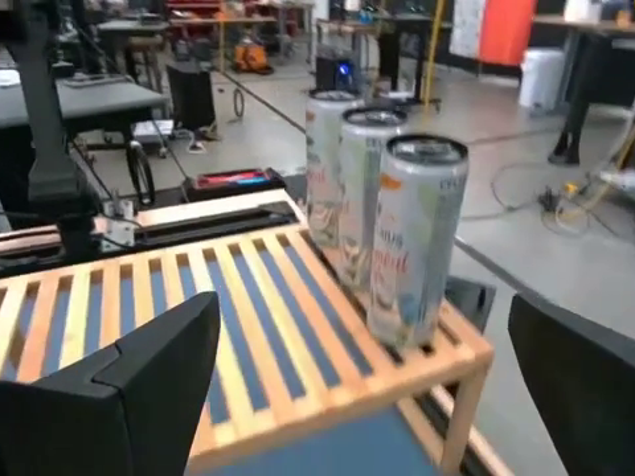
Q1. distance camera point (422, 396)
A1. 475 mm

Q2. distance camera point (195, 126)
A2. 3782 mm

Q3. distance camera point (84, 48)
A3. 1436 mm

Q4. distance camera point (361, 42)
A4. 4700 mm

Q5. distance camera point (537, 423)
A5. 1388 mm

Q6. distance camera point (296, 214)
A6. 870 mm

